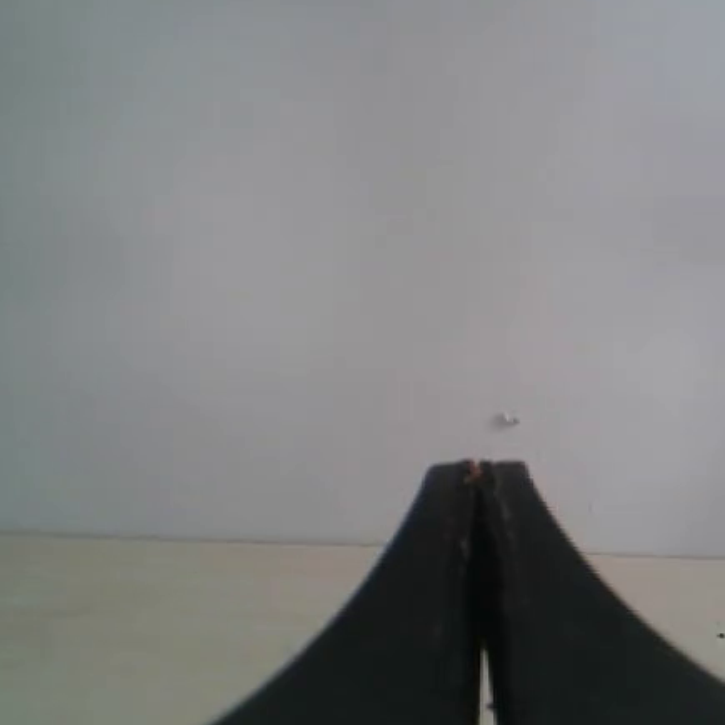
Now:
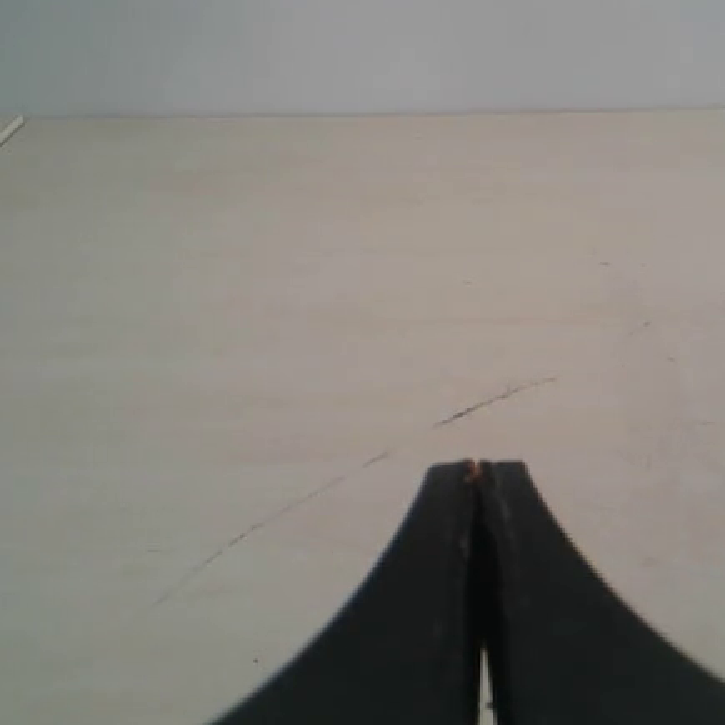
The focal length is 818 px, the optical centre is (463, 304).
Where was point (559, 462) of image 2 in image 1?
out of view
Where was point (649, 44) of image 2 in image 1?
hidden
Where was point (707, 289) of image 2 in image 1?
out of view
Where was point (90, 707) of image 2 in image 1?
out of view
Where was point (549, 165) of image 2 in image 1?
hidden
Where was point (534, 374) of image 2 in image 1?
out of view
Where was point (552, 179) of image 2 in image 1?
hidden
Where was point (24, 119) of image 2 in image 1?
out of view
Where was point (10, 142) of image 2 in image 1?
out of view
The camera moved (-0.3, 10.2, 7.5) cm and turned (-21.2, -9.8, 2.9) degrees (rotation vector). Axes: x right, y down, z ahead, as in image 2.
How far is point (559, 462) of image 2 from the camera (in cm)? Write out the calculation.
Same point in image 1: out of view, so can't triangulate
Depth ≈ 35.7 cm
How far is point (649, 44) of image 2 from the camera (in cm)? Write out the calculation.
Same point in image 1: hidden, so can't triangulate
Depth ≈ 64.5 cm
